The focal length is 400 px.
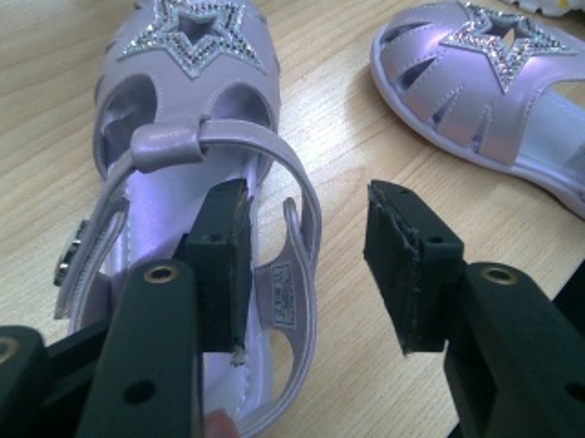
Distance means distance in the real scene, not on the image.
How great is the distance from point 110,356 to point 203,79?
0.285 feet

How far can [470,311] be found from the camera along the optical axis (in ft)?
0.23

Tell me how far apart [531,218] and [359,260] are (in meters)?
0.09

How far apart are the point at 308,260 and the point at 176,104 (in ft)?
0.18

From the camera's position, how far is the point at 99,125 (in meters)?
0.13

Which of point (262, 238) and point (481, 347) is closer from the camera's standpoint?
point (481, 347)

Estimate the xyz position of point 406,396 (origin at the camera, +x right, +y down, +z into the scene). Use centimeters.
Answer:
(4.3, 6.7, 15.0)

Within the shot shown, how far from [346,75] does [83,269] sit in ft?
0.51

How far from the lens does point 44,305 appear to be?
135 mm

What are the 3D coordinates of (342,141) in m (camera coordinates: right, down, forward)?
(0.023, -0.036, 0.185)

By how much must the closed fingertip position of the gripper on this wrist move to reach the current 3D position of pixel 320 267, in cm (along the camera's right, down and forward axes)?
(0.4, 1.8, 4.9)

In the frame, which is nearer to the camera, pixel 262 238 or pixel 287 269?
pixel 287 269

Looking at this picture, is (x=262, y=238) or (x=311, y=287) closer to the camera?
(x=311, y=287)

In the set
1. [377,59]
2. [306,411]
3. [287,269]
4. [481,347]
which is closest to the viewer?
[481,347]

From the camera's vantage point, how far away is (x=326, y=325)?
0.15 metres

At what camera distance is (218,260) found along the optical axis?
0.254 feet

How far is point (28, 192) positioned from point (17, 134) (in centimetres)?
2.6

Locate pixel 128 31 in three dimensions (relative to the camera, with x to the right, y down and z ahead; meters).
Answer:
(-0.057, -0.065, 0.135)

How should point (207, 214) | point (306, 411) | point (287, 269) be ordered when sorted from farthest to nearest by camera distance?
point (306, 411), point (287, 269), point (207, 214)

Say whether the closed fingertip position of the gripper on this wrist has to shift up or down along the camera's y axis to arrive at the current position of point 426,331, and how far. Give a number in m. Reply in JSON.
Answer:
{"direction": "down", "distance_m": 0.021}

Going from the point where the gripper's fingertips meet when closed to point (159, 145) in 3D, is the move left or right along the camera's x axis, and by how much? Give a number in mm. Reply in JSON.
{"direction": "left", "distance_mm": 36}

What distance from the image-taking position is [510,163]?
180 millimetres

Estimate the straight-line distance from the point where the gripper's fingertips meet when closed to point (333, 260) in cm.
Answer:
5.4

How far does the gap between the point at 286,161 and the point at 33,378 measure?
63 mm

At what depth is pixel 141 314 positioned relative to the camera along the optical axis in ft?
0.21

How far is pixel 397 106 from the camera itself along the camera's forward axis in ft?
0.59

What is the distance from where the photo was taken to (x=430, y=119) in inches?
6.84
